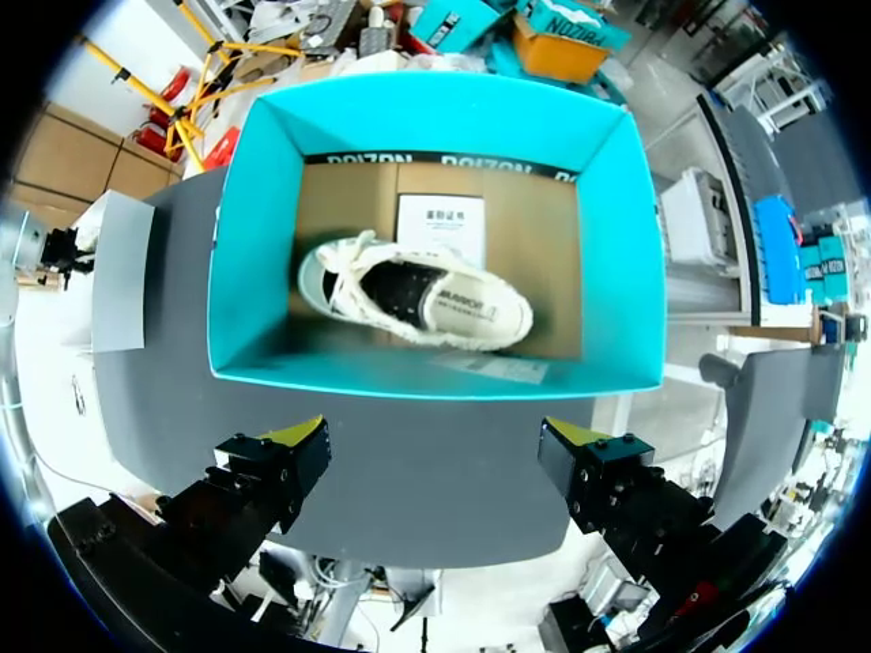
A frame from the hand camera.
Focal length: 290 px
Operator: how wide would u say the shoe @ column 428, row 298 is
In cm, please.
Robot: Roughly 8.2 centimeters.
Operator: I want the one farther from the camera, the white paper slip @ column 449, row 221 or the shoe @ column 428, row 298.
Robot: The more distant is the white paper slip.
Operator: How far off is the teal shoebox @ column 304, row 123 from whoever took this picture, in cm?
Robot: Around 24.7 centimeters.
Operator: Work out how far the shoe @ column 428, row 298 is from the white paper slip @ column 449, row 221. In cm, please.
Robot: Straight line: 13.7 centimeters.
